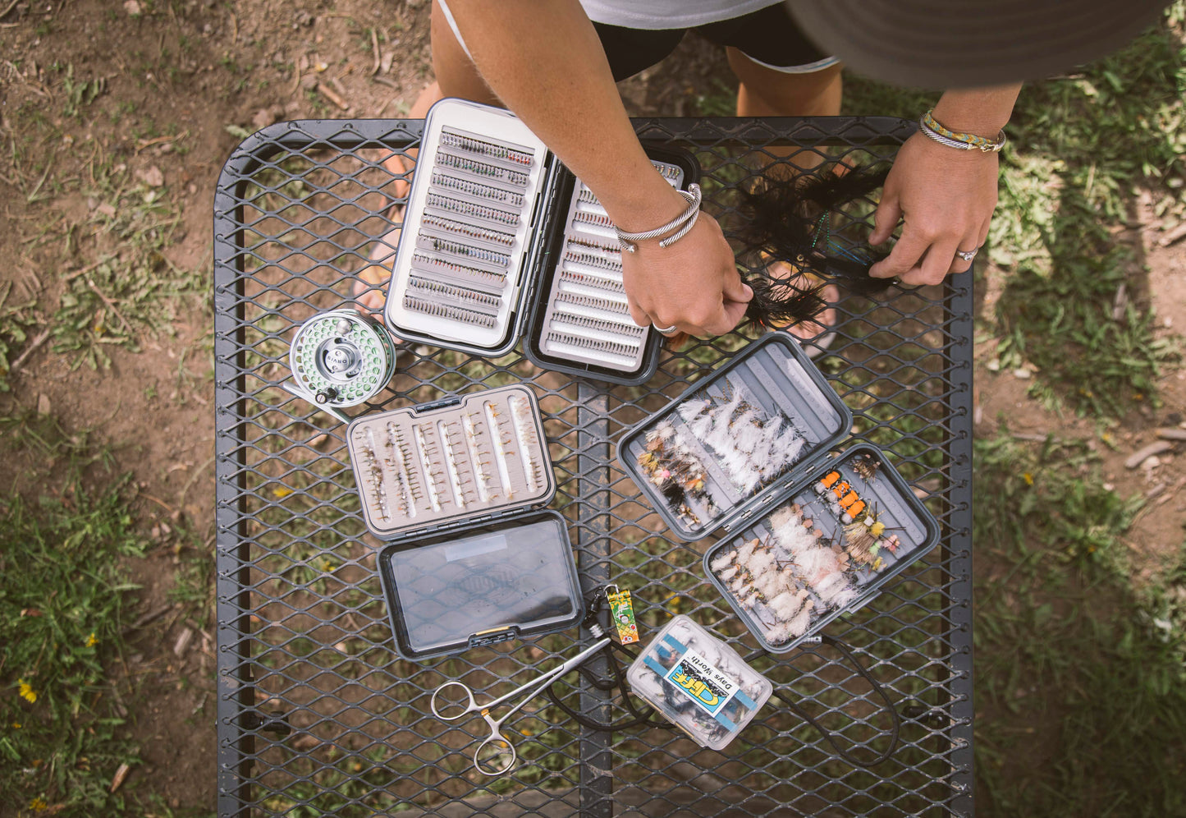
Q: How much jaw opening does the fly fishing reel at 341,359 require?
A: To grasp the fly fishing reel at 341,359, the gripper must open about 0.073 m.
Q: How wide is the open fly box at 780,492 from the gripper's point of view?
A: The real-world width of the open fly box at 780,492 is close to 0.137 m.
